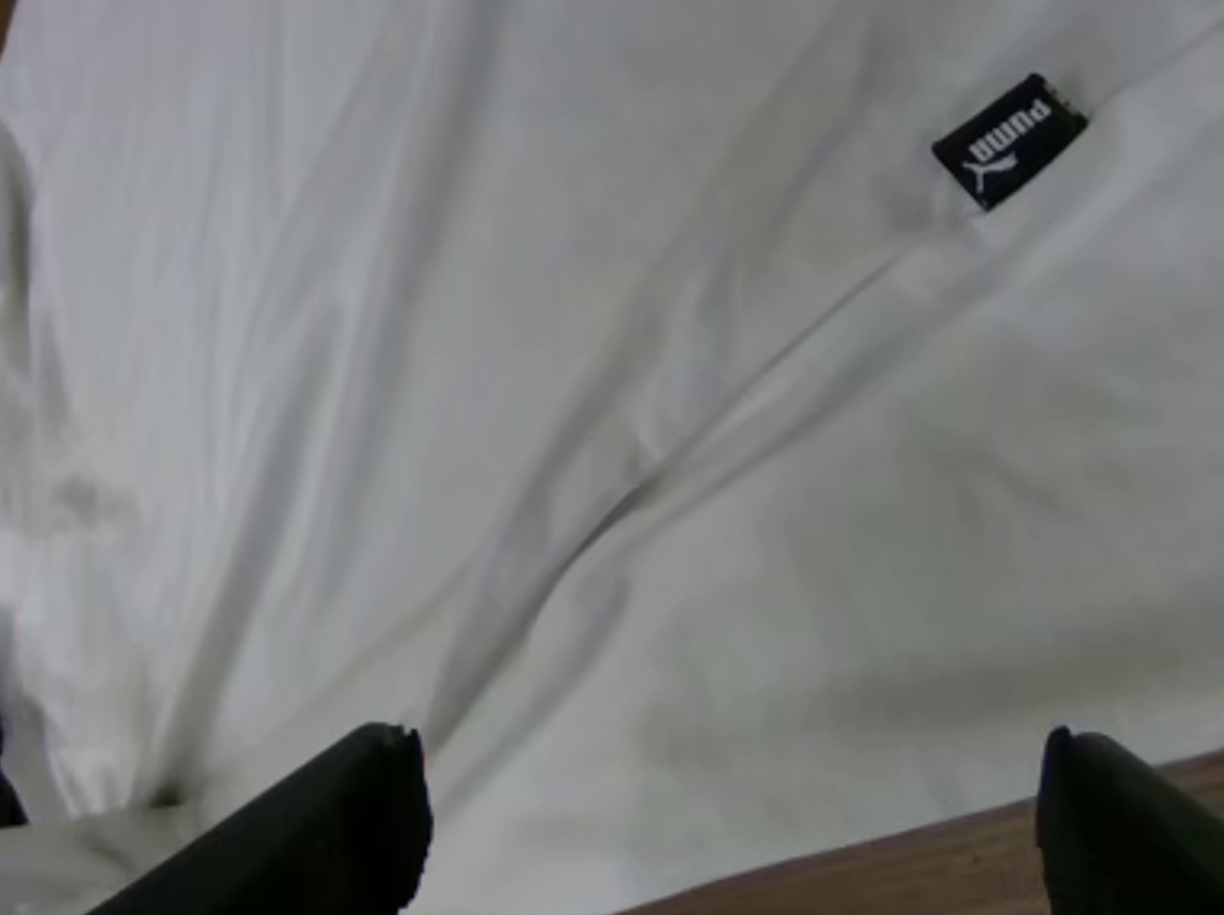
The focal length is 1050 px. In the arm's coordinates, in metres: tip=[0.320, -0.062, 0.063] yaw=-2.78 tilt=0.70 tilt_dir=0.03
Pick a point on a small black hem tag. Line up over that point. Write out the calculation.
Small black hem tag: at (1010, 136)
Spot straight below the gripper: (1054, 548)
Offset right in the picture ≈ -0.006 m
Offset up in the picture ≈ 0.058 m
Picture right, in the arm's axes = (cos(yaw), sin(yaw)) = (cos(-2.78), sin(-2.78)) = (-0.935, -0.354)
Picture up, in the arm's axes = (-sin(yaw), cos(yaw)) = (0.354, -0.935)
Move = offset right * picture right + offset up * picture up = -0.006 * (-0.935, -0.354) + 0.058 * (0.354, -0.935) = (0.026, -0.052) m
New position = tip + move = (0.320, -0.062) + (0.026, -0.052) = (0.346, -0.114) m
Length of the move = sqrt(0.026^2 + (-0.052)^2) = 0.058 m
Lined up before moving (within 0.02 m)? 0.058 >= 0.02, so no
